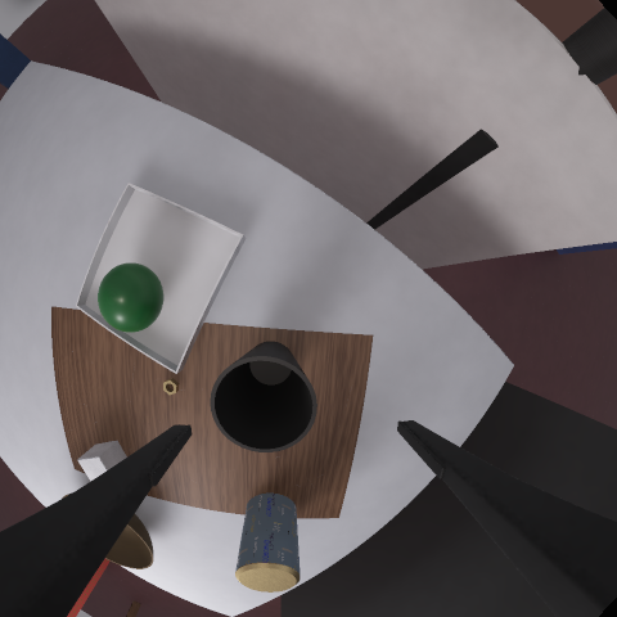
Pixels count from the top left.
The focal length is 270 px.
Along where the gripper points, the separation between its tips and the ball near (130, 297) is 0.115 metres.
In the plane perpendicular to the gripper's axis, the tool must move to align with the ball near (130, 297) by 0.140 metres to the left and 0.056 metres up.
To center the cube near (102, 458) on the tool axis, the gripper moves 0.229 metres to the left and 0.138 metres down.
Lining up the fingers on the can near (269, 544) means moving them 0.021 metres to the left and 0.191 metres down.
